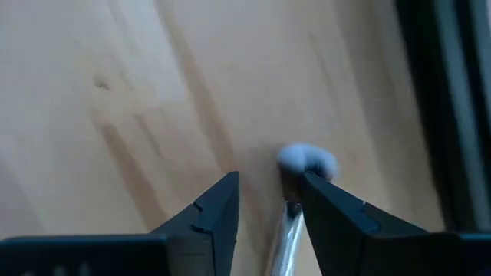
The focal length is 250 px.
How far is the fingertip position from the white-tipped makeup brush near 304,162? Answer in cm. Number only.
1.6
